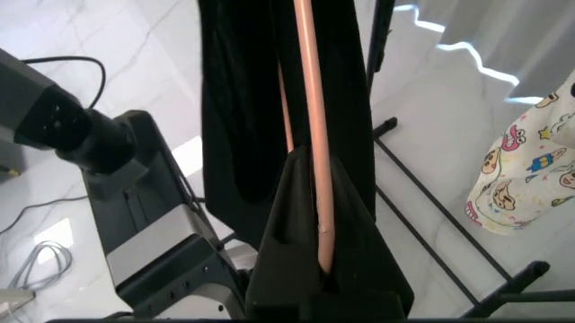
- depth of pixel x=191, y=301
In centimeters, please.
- ~38.7 cm
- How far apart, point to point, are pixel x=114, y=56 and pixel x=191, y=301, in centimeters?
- ~179.3 cm
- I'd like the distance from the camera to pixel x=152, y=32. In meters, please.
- ~1.721 m
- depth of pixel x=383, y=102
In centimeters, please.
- ~135.7 cm
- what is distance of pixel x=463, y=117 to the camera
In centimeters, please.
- ~125.4 cm
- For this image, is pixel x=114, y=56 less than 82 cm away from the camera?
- No
